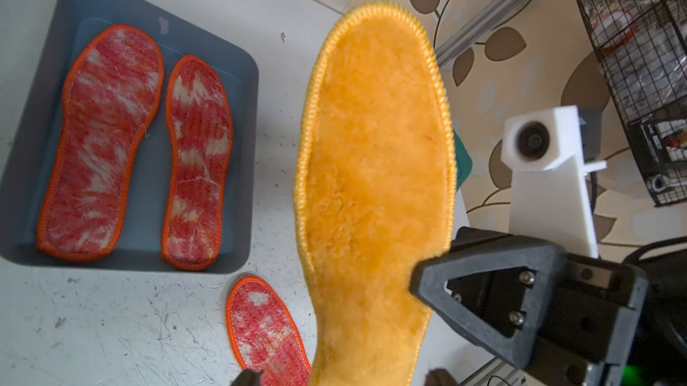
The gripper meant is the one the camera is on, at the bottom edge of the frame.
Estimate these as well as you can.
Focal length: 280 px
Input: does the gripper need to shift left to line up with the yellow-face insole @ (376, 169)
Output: no
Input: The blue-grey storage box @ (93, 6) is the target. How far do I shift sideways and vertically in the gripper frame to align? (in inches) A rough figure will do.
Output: The gripper should go 10 in left and 6 in up.
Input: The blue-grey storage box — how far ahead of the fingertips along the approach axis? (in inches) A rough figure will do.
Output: Around 12 in to go.
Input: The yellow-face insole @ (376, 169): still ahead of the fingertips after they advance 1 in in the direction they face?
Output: yes
